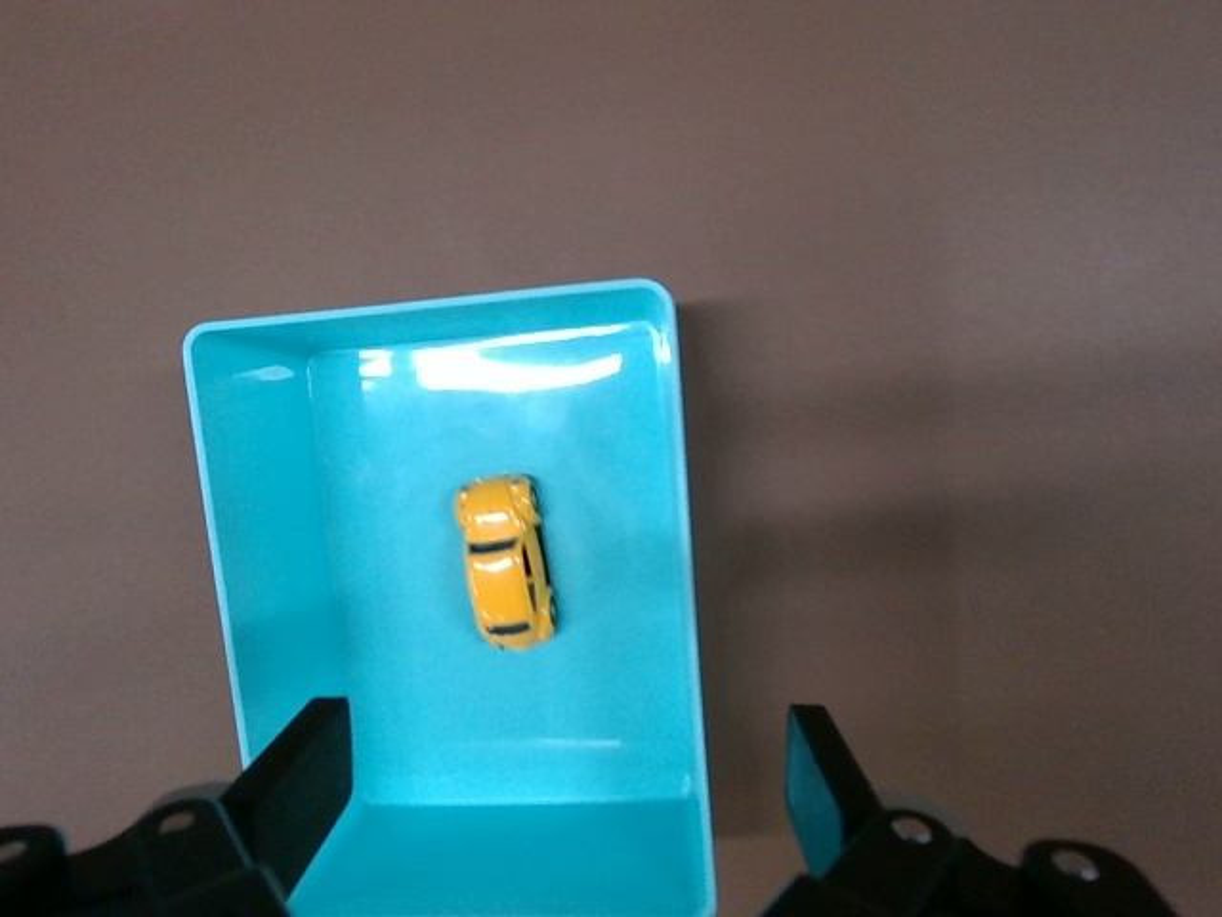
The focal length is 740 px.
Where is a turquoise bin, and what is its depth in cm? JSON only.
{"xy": [531, 782], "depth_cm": 47.5}
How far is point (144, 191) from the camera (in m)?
0.450
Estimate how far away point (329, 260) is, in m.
0.445
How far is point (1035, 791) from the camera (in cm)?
44.5
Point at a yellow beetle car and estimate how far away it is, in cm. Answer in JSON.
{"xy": [493, 507], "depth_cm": 42.7}
